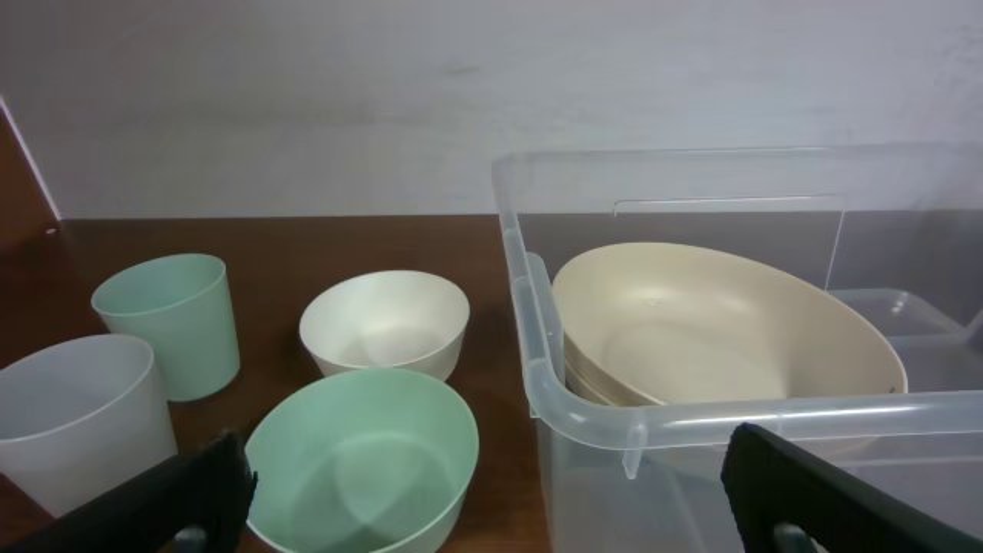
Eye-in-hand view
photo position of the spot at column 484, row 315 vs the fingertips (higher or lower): Higher.
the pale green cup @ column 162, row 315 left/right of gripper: Left.
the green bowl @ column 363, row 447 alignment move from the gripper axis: Left: 3.1 inches and down: 6.2 inches.
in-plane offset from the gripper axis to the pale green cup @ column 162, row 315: Left: 7.9 inches and down: 3.2 inches.
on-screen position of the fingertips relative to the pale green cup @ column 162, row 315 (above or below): Below.
